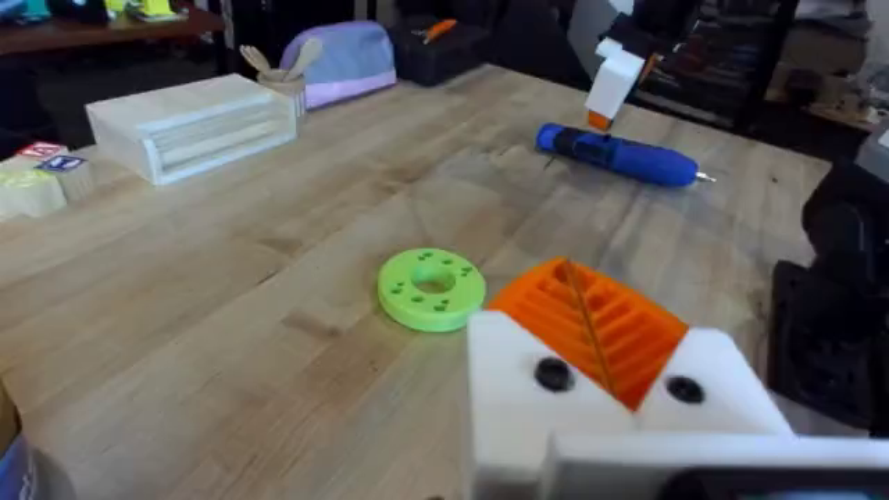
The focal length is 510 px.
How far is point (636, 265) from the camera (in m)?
0.511
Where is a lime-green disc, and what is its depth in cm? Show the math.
Pixel: (431, 282)
Edge pixels: (378, 290), (485, 290)
Apparent size = 485 - 378 = 107 px
Physical size ≈ 8.8 cm
Depth = focal length * physical size / apparent size = 510 * 8.8 / 107 = 41.9 cm
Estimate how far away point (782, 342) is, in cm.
41.7
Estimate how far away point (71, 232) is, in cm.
45.4
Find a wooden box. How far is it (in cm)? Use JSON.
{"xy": [174, 131], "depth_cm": 53.7}
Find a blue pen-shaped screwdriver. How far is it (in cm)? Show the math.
Pixel: (659, 165)
Edge pixels: (536, 137), (712, 178)
Apparent size = sqrt((712 - 536)^2 + (178 - 137)^2) = 181 px
Physical size ≈ 24.6 cm
Depth = focal length * physical size / apparent size = 510 * 24.6 / 181 = 69.3 cm
